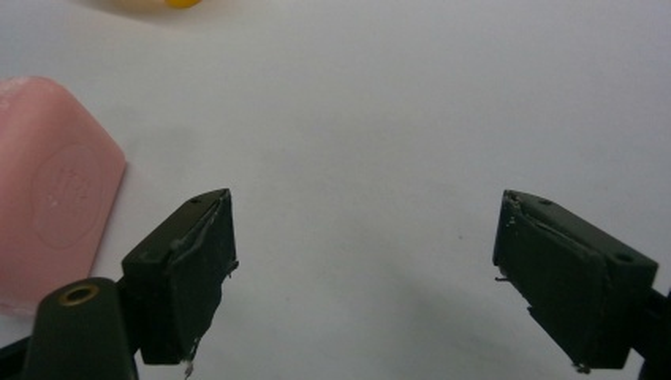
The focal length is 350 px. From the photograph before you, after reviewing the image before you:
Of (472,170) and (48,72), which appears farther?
(48,72)

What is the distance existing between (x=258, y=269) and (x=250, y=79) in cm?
11.4

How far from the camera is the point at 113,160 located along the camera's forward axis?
15.5 centimetres

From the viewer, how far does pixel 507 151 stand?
0.164m

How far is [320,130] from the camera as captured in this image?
0.175 metres

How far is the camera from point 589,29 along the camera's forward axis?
211 millimetres

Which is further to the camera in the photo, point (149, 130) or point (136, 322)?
point (149, 130)

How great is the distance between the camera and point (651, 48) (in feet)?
0.654

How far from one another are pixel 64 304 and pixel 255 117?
0.135 meters

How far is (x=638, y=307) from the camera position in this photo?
0.062m

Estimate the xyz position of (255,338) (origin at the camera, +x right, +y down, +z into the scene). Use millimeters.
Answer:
(-29, 54, 124)

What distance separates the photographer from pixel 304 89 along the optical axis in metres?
0.192

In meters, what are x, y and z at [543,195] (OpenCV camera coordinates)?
(0.093, 0.003, 0.152)

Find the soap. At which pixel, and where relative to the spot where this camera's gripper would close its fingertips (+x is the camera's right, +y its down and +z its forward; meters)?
(51, 197), offset (-0.108, -0.004, 0.007)

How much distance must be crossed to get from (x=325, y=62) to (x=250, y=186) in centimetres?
9.2

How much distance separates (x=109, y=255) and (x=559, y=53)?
0.257 metres

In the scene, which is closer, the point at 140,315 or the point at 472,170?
the point at 140,315

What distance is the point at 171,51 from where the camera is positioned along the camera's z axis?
215 millimetres
